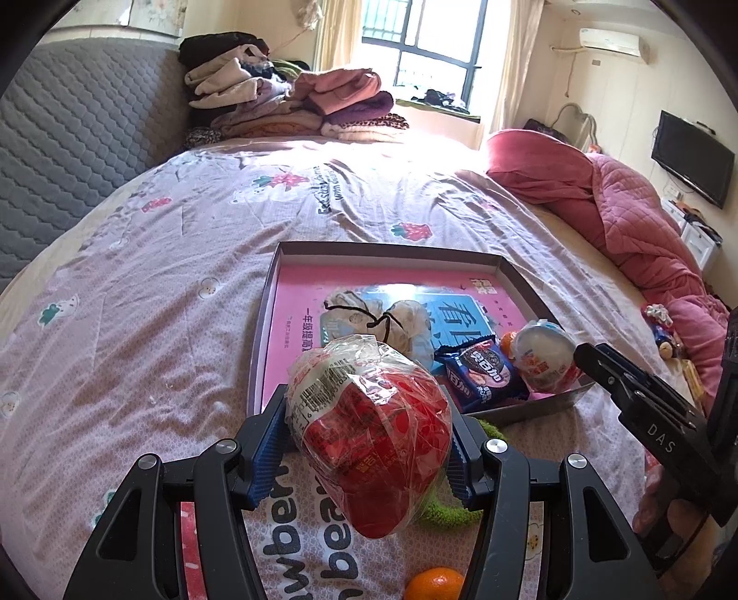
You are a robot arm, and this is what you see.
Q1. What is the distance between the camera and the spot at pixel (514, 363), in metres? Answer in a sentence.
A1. Seen from the camera, the spot at pixel (514, 363) lies at a depth of 0.199 m.

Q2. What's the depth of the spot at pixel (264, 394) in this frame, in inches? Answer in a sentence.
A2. Measured from the camera, the spot at pixel (264, 394) is 7.8 in away.

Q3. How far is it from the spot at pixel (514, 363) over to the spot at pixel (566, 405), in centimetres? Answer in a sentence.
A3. The real-world distance between the spot at pixel (514, 363) and the spot at pixel (566, 405) is approximately 8.9 cm.

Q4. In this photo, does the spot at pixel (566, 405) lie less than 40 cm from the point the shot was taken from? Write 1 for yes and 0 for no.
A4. 1

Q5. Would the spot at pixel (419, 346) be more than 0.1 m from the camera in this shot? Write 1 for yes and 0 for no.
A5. 1

